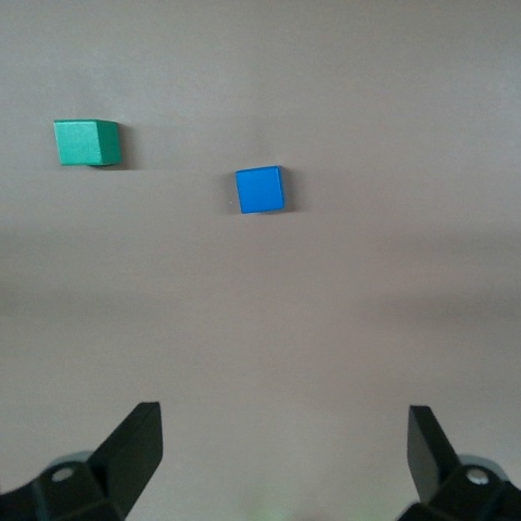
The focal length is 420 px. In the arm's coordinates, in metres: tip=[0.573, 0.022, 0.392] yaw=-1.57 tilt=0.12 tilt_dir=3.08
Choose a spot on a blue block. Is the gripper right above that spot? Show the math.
Blue block: pixel (261, 189)
Going straight down, the gripper lands at: (307, 238)
Error right in the image ≈ -0.052 m
Error up in the image ≈ 0.067 m
Image right, in the arm's axes = (cos(yaw), sin(yaw)) = (cos(-1.57), sin(-1.57)) = (0.001, -1.000)
Image up, in the arm's axes = (-sin(yaw), cos(yaw)) = (1.000, 0.001)
Move = error right * image right + error up * image up = -0.052 * (0.001, -1.000) + 0.067 * (1.000, 0.001) = (0.067, 0.052) m
Target = tip + move = (0.573, 0.022) + (0.067, 0.052) = (0.640, 0.074) m
Distance to move = sqrt(0.067^2 + 0.052^2) = 0.085 m
Lined up (within 0.02 m)? 0.085 >= 0.02, so no
